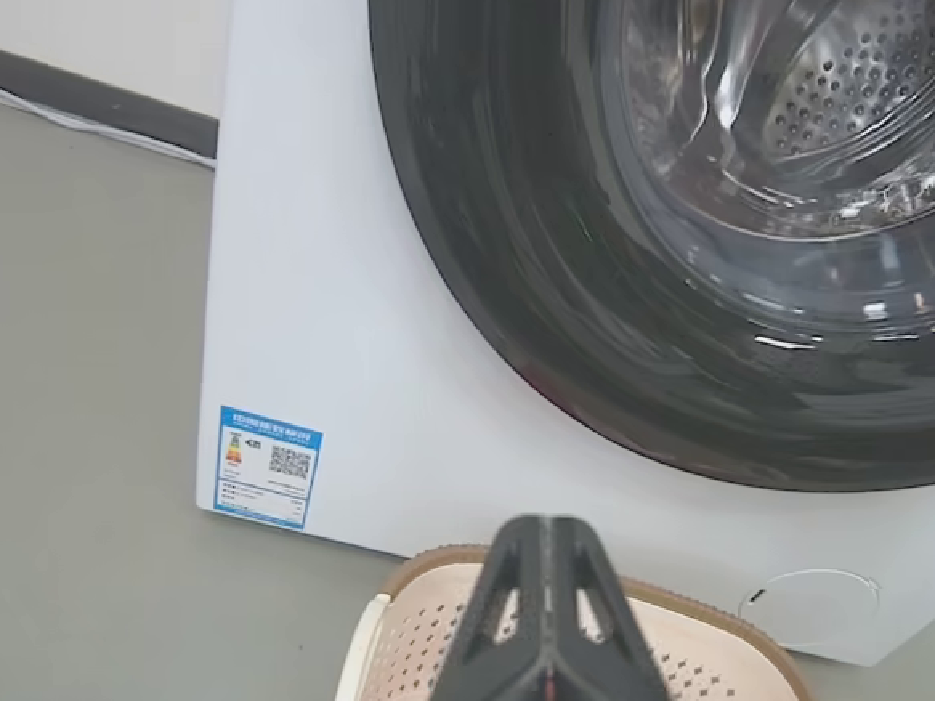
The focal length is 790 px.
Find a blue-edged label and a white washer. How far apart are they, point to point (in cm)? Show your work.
Blue-edged label: pixel (265, 445), depth ~ 55.8 cm
White washer: pixel (379, 437), depth ~ 54.4 cm
Difference across the image ~ 8.4 cm
Depth difference = 55.8 - 54.4 = 1.4 cm
Total distance = sqrt(difference across the image**2 + depth difference**2) = sqrt(8.4**2 + 1.4**2) = 8.5 cm
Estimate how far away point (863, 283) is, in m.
0.46
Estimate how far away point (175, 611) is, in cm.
56.2
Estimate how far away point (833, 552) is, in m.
0.61
